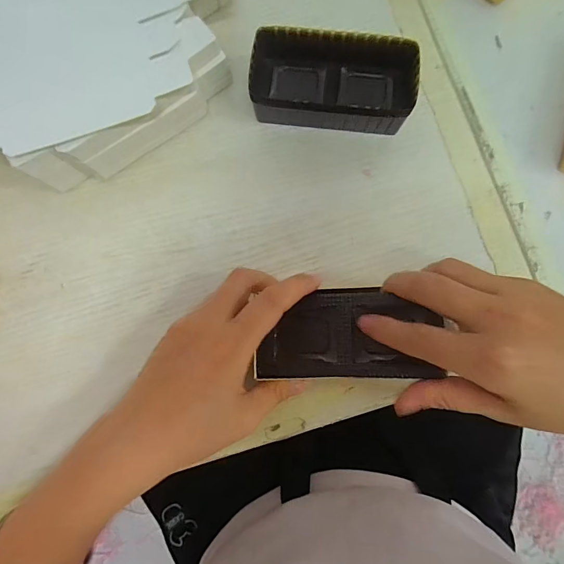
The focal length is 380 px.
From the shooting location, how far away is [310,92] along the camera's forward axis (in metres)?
0.281

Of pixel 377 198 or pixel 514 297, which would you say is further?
pixel 377 198

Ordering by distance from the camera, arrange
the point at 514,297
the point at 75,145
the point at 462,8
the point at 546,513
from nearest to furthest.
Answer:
the point at 514,297
the point at 75,145
the point at 462,8
the point at 546,513

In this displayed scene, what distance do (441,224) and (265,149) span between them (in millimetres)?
143

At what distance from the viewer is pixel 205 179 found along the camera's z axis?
0.286 metres

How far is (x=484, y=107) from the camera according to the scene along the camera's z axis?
0.291 m

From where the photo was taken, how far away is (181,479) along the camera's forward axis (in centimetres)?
43.0

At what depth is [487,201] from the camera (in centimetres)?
27.9

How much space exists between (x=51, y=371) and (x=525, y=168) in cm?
37.1

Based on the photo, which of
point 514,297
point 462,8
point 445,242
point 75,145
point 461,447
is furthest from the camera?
point 461,447

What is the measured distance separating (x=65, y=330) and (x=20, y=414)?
0.063 meters

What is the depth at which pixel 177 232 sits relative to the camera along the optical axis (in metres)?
0.281

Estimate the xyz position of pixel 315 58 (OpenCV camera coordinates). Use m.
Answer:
(0.024, -0.163, 0.277)

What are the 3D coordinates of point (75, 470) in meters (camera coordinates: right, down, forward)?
(-0.105, 0.096, 0.194)

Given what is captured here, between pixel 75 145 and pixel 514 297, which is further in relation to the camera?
pixel 75 145

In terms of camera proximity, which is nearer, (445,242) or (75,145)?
(75,145)

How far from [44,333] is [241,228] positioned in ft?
0.517

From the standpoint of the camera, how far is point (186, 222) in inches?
11.07

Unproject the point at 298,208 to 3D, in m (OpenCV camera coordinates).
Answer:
(0.013, -0.055, 0.282)

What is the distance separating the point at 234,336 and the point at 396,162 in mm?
182

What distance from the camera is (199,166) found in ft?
0.944

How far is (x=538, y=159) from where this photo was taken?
283mm

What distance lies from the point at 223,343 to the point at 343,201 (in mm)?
144
